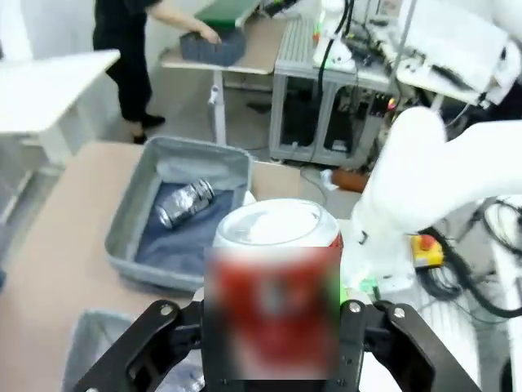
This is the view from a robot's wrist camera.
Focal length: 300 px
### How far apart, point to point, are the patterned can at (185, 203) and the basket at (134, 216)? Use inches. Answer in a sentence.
Between the patterned can at (185, 203) and the basket at (134, 216), the distance is 4.1 in.

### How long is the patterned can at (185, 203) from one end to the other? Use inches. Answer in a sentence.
Measured along its longest side, the patterned can at (185, 203) is about 4.7 in.

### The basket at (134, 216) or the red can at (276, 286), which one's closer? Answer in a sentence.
Of the two, the red can at (276, 286) and the basket at (134, 216), the one nearest the camera is the red can.

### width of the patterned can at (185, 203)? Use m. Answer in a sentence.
The span of the patterned can at (185, 203) from edge to edge is 0.060 m.

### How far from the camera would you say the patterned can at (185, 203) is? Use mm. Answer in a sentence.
From the viewpoint of this photo, the patterned can at (185, 203) is 560 mm away.

